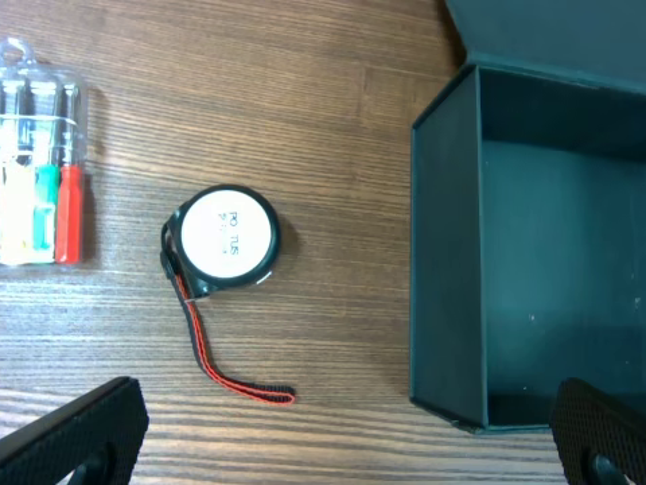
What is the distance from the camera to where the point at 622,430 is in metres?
0.069

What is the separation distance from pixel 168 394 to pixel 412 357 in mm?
141

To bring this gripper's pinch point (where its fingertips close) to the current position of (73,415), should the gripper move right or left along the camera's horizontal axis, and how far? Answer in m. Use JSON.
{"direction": "left", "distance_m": 0.048}

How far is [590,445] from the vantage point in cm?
7.8

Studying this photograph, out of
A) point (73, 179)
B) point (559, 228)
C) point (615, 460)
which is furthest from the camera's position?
point (559, 228)

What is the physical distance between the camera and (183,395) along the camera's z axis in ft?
0.792

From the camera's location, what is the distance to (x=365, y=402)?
0.845ft

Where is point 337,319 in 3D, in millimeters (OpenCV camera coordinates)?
(9, 46, 263)

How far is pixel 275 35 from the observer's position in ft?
0.942

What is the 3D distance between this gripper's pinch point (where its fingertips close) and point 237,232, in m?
0.144

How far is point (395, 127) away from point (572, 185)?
14.0 centimetres

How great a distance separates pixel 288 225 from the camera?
0.876 ft

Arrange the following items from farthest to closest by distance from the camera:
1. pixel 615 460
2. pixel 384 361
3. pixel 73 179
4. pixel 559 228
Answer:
pixel 559 228 > pixel 384 361 > pixel 73 179 > pixel 615 460

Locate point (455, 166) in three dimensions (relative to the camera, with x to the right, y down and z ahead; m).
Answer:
(0.071, -0.041, 0.229)

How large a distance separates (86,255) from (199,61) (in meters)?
0.133

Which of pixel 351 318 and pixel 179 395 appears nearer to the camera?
pixel 179 395

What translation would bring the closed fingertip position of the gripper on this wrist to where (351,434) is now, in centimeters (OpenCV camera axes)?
(1.2, 7.8, 15.8)

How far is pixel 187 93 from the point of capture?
270mm

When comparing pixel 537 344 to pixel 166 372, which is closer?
pixel 166 372

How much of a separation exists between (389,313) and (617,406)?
7.74 inches

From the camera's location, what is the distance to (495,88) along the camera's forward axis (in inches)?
9.26

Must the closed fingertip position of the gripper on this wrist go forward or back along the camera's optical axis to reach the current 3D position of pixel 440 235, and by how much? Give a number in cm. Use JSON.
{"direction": "forward", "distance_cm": 14.6}

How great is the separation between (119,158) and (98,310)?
0.086 metres

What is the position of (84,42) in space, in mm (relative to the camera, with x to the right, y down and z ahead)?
(-140, -117, 265)

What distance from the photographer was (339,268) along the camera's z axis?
0.268 metres

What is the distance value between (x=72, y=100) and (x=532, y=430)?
0.960ft
